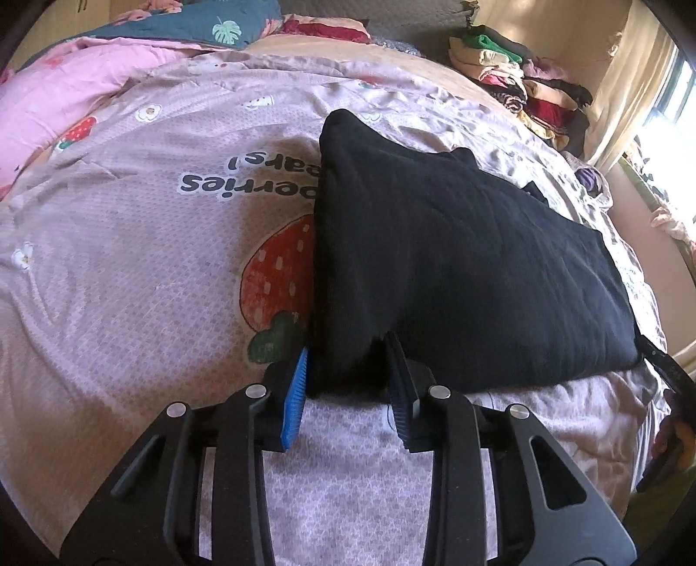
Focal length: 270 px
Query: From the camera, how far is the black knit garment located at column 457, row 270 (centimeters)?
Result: The black knit garment located at column 457, row 270 sits 15 centimeters from the camera.
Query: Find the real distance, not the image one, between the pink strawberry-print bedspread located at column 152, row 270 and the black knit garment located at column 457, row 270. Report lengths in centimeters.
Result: The Euclidean distance from the pink strawberry-print bedspread located at column 152, row 270 to the black knit garment located at column 457, row 270 measures 18 centimeters.
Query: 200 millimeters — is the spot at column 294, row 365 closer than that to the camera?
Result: Yes
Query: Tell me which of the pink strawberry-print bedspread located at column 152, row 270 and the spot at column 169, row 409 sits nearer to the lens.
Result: Weighing the pink strawberry-print bedspread located at column 152, row 270 against the spot at column 169, row 409 for camera distance, the nearer is the spot at column 169, row 409.
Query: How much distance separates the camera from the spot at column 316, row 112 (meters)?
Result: In this image, the depth of the spot at column 316, row 112 is roughly 0.28 meters.
